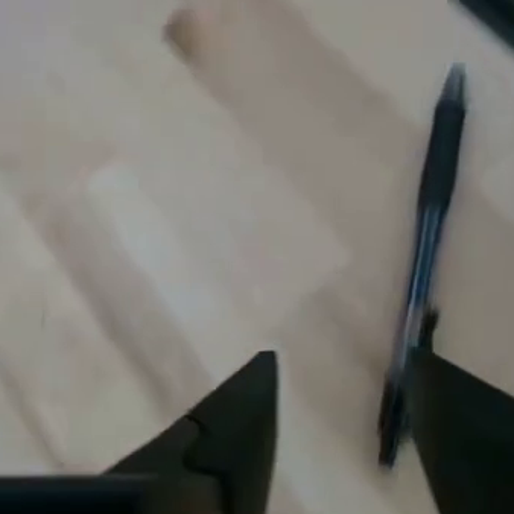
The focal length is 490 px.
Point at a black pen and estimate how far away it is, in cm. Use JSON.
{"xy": [438, 174], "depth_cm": 17.9}
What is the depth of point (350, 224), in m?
0.188
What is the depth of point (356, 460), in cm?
17.4
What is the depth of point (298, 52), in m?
0.205
